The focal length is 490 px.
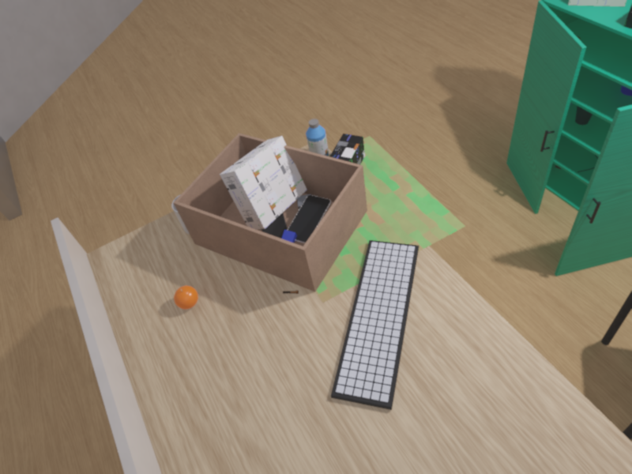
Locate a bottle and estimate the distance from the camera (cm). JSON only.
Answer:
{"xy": [317, 138], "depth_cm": 149.1}

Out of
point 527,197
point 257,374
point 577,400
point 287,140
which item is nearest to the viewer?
point 577,400

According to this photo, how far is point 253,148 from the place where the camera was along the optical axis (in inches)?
56.46

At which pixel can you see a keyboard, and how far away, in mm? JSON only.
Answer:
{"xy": [377, 326], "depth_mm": 1136}

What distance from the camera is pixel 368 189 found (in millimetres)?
1444

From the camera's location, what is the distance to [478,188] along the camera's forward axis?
2.42m

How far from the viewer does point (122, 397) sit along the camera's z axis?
3.355 ft

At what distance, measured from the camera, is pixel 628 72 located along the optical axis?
178.2 centimetres

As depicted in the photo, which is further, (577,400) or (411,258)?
(411,258)

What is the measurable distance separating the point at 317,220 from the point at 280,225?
0.395 feet

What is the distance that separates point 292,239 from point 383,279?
25.5cm

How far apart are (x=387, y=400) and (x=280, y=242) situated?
0.42m

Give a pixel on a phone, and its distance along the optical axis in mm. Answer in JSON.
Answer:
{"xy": [309, 217], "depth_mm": 1340}

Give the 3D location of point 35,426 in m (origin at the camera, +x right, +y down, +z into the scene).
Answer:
(-1.106, 0.750, 1.946)

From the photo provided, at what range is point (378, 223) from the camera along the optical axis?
4.445 ft

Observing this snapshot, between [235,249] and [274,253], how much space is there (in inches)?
5.64

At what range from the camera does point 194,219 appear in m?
1.28

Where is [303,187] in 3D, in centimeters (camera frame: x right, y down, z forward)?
(-3.5, -14.1, 141.2)

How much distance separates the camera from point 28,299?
237.9 centimetres

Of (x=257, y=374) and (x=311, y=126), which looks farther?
(x=311, y=126)

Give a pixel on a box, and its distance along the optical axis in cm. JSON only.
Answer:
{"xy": [264, 183], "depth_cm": 129.3}
